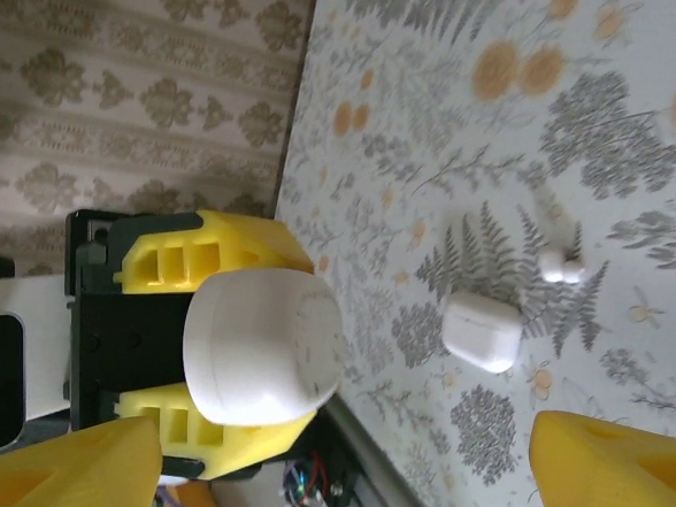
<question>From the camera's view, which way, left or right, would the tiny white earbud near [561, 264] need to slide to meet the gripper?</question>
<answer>left</answer>
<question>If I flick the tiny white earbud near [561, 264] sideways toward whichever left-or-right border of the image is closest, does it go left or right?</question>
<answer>right</answer>
